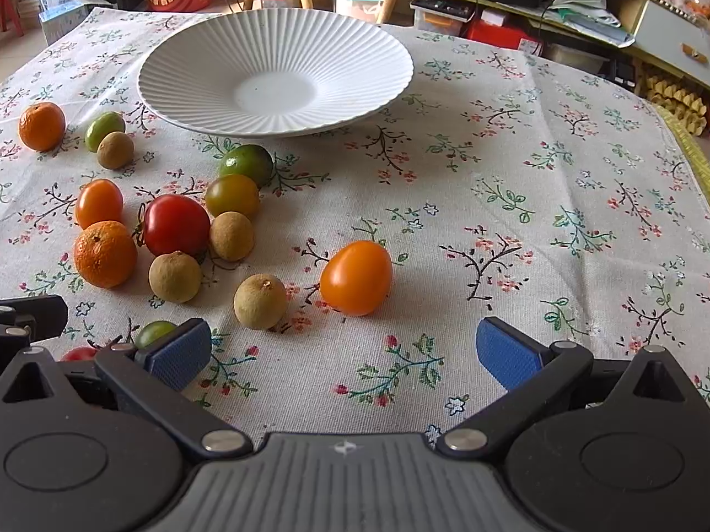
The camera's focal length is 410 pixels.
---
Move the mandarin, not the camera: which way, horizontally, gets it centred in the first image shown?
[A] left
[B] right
B
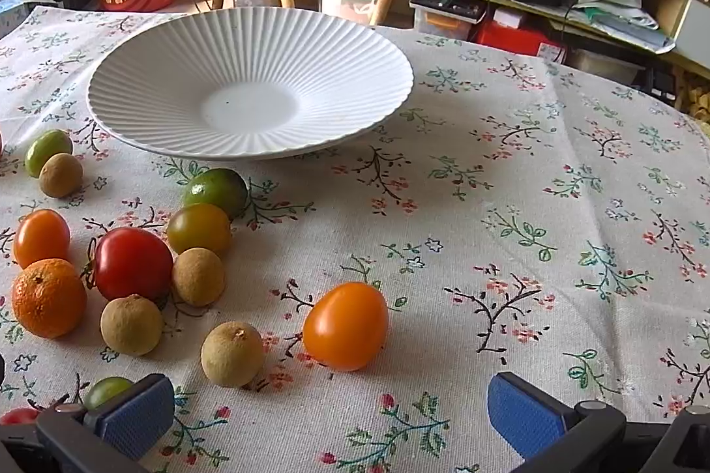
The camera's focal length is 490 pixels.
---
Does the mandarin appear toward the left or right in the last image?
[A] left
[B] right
A
